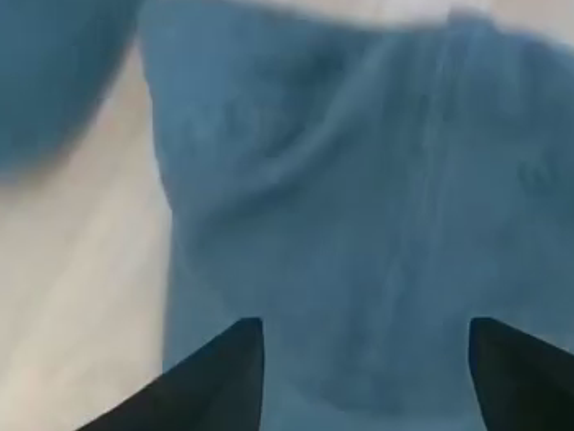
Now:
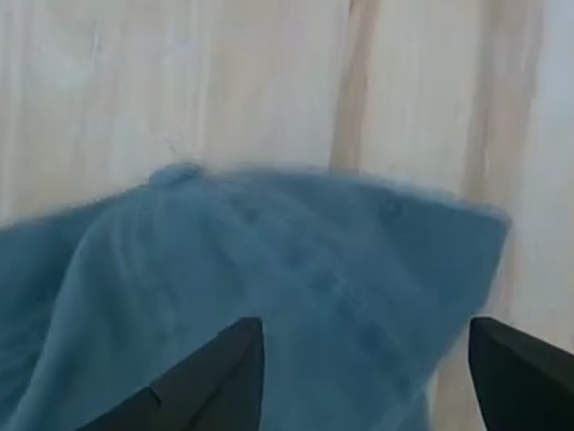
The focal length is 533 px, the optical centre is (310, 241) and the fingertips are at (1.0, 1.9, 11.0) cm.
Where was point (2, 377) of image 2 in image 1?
[276, 124]
